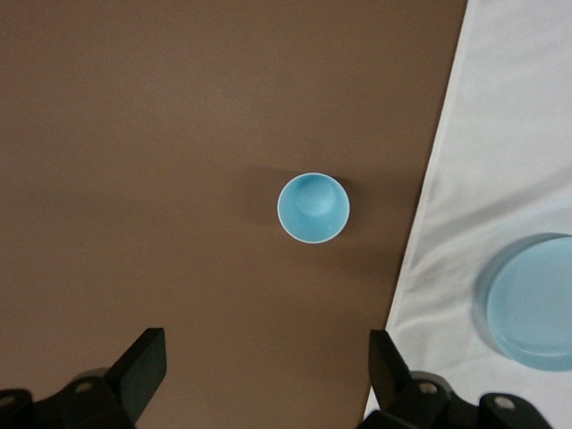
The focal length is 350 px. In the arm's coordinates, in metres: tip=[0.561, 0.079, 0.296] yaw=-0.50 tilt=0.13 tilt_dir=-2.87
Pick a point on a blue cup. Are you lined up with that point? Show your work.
Blue cup: pixel (312, 208)
Spot straight below the gripper: (298, 237)
Error right in the picture ≈ 0.014 m
Error up in the picture ≈ 0.024 m
Picture right, in the arm's axes = (cos(yaw), sin(yaw)) = (cos(-0.50), sin(-0.50)) = (0.878, -0.479)
Picture up, in the arm's axes = (-sin(yaw), cos(yaw)) = (0.479, 0.878)
Move = error right × picture right + error up × picture up = 0.014 × (0.878, -0.479) + 0.024 × (0.479, 0.878) = (0.024, 0.014) m
Target = tip + move = (0.561, 0.079) + (0.024, 0.014) = (0.585, 0.093) m
Length of the move = √(0.024² + 0.014²) = 0.028 m
Lined up (within 0.02 m)? 0.028 ≥ 0.02, so no
